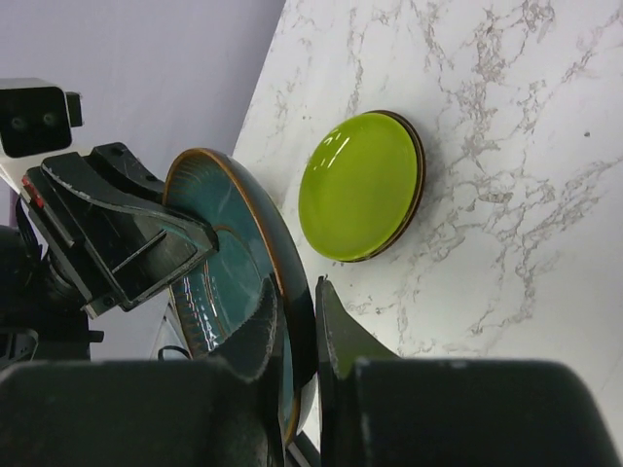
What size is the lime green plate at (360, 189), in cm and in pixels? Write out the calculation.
Actual size ≈ 15.1 cm
Edges: (332, 258), (389, 114)
Apparent size = sqrt((389 - 332)^2 + (258 - 114)^2) = 155 px
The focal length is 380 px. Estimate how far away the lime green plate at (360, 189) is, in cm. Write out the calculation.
Distance = focal length * actual size / apparent size = 380 * 15.1 / 155 = 37.0 cm
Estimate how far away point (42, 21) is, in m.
0.505
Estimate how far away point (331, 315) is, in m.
0.105
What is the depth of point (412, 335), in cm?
33.5
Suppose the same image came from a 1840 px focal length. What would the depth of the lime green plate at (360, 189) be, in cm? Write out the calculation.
Distance = focal length * actual size / apparent size = 1840 * 15.1 / 155 = 179.3 cm
